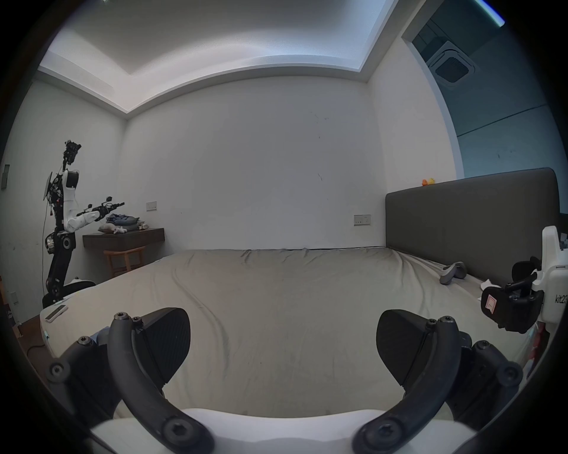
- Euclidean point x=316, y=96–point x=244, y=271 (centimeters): 175
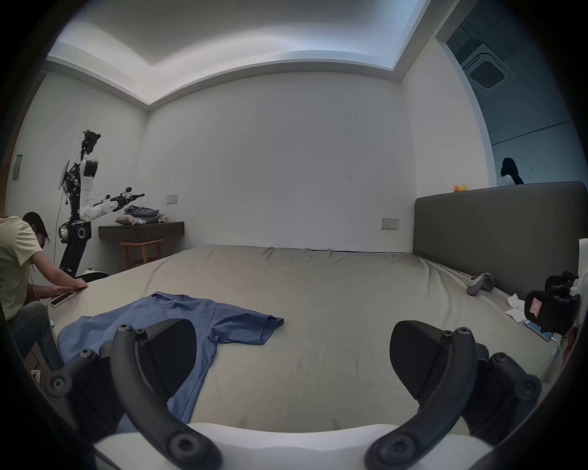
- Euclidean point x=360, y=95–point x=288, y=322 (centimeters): 194
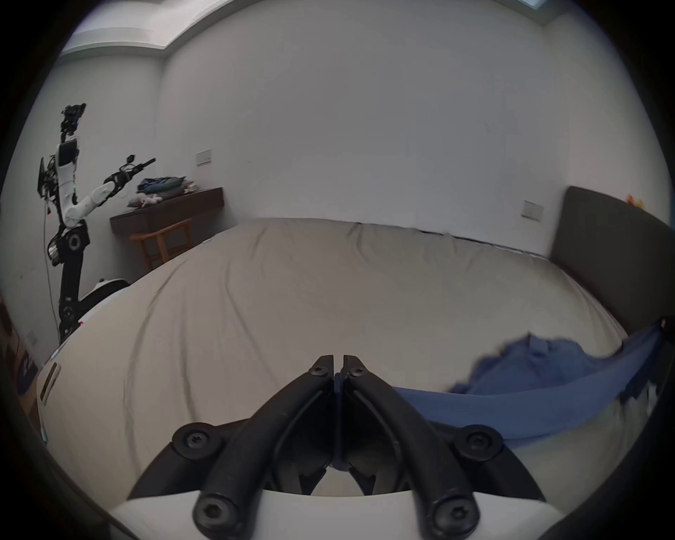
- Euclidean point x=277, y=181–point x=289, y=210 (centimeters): 19
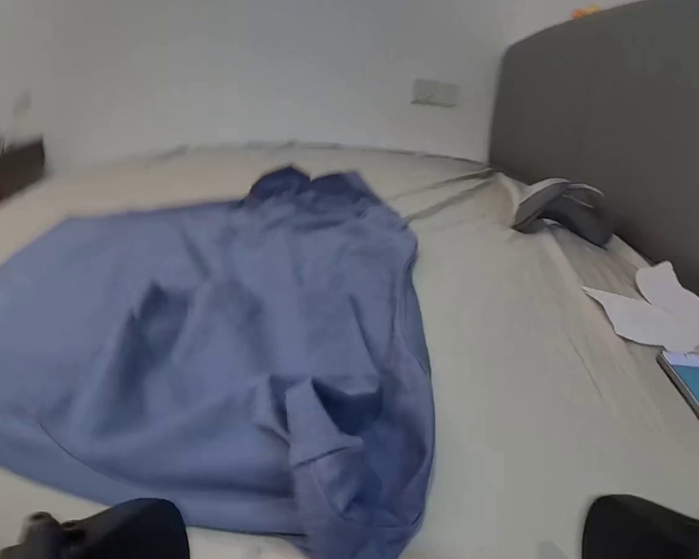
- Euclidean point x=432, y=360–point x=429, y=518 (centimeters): 11
